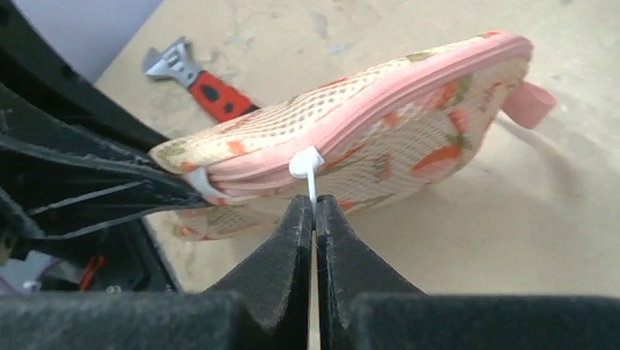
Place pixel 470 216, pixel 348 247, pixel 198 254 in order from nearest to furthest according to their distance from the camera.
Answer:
pixel 348 247 < pixel 470 216 < pixel 198 254

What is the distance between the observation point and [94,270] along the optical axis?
0.496 meters

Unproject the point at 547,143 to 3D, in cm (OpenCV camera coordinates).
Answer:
(15.1, -2.0, 31.5)

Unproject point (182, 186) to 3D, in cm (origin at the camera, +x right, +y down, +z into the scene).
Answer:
(-5.4, 0.5, 21.5)

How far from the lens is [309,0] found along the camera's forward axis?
0.499 meters

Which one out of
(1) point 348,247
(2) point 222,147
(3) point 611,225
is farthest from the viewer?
(3) point 611,225

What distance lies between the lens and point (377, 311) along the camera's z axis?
0.034 m

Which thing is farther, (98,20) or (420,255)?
(98,20)

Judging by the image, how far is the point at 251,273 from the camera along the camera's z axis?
0.088m

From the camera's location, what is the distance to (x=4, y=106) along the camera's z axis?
0.176 m

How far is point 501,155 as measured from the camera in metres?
0.329

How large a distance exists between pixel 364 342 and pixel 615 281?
28.8 cm

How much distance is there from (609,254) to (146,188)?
0.245m

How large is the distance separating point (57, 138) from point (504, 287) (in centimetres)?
25.0

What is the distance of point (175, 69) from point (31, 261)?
0.283 m

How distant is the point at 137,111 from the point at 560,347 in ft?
2.005

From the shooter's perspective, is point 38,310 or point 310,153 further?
point 310,153

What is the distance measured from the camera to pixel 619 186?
283mm

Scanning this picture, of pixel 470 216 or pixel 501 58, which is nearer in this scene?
pixel 501 58

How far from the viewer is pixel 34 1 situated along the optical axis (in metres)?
0.622

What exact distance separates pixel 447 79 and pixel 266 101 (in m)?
0.327

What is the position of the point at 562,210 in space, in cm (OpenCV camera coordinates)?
(15.0, 2.1, 29.5)

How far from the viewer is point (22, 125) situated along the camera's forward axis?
0.594 ft
